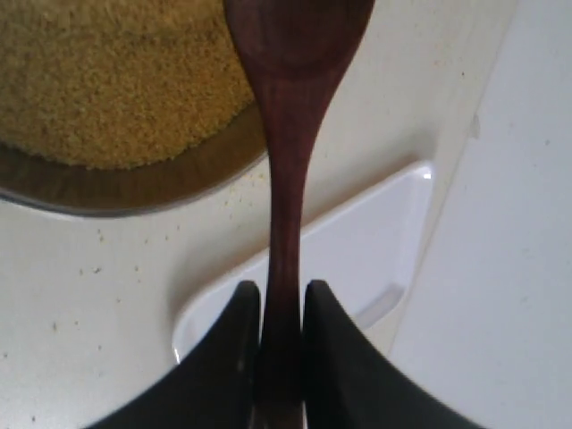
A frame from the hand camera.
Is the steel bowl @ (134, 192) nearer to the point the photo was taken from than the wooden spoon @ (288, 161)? no
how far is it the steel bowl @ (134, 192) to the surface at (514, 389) 0.469m
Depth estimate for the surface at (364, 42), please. 0.266m
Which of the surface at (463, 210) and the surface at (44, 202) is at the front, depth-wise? the surface at (44, 202)
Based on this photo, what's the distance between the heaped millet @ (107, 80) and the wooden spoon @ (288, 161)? 0.072m
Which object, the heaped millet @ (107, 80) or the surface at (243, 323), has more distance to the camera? the heaped millet @ (107, 80)
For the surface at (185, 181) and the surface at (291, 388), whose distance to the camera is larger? the surface at (185, 181)
